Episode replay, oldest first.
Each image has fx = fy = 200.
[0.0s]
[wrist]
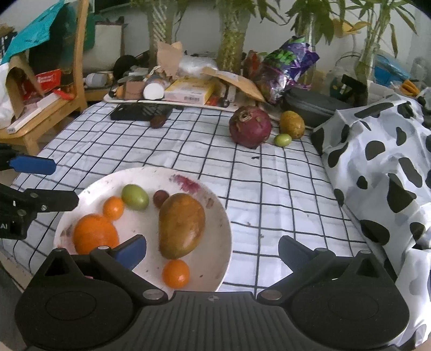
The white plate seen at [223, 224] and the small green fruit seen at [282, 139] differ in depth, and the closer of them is the white plate.
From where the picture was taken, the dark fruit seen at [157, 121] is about 38.5 cm away.
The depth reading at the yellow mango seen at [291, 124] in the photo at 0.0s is 38.1 cm.
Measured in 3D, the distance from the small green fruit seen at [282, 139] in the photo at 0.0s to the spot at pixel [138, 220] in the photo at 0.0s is 29.3 cm.
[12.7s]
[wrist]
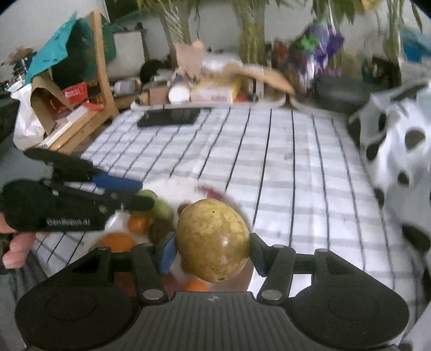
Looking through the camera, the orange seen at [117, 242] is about 18.2 cm away.
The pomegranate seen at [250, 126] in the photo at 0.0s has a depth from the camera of 32.7 cm.
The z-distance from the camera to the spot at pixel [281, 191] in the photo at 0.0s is 29.1 cm.
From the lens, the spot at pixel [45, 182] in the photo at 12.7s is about 12.2 cm away.
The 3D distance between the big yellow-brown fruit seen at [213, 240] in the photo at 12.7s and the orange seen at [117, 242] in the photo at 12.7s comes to 12.1 cm.
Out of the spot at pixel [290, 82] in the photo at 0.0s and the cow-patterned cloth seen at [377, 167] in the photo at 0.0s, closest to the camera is the cow-patterned cloth seen at [377, 167] in the photo at 0.0s.
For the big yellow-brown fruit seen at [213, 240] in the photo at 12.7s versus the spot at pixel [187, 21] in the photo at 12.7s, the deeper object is the spot at pixel [187, 21] in the photo at 12.7s.
